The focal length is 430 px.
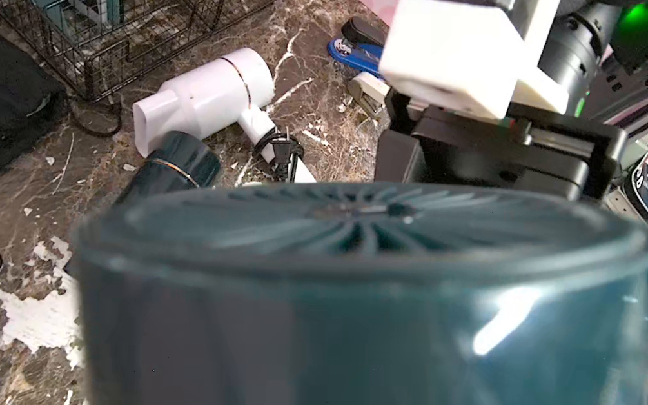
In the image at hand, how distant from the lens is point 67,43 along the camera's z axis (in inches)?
19.37

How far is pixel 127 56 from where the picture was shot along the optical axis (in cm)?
51.6

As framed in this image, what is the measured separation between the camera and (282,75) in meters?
0.603

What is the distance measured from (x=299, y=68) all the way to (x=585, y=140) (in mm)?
504

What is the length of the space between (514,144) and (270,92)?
395mm

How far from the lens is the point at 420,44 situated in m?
0.114

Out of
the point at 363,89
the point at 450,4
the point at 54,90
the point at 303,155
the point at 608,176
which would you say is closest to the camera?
the point at 450,4

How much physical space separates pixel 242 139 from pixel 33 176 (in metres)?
0.210

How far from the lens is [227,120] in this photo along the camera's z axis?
19.38 inches

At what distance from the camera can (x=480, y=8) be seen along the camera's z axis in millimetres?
106

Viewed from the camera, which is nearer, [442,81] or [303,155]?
[442,81]

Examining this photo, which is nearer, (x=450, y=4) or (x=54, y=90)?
(x=450, y=4)

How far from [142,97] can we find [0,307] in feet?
0.786

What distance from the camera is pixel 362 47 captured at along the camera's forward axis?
0.659m

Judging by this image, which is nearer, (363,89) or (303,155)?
(303,155)

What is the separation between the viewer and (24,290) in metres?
0.391

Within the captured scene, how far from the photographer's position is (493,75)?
0.358 ft

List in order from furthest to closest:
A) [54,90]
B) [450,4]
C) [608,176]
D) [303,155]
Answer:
[303,155]
[54,90]
[608,176]
[450,4]

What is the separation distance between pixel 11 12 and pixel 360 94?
1.353ft

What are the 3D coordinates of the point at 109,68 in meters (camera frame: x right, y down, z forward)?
(-0.234, -0.139, 0.503)

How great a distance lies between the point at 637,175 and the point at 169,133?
84.0 centimetres

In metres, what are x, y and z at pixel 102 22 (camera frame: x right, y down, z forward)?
(-0.246, -0.187, 0.510)

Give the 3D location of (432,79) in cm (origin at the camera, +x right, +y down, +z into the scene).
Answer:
(2.9, -3.0, 11.3)
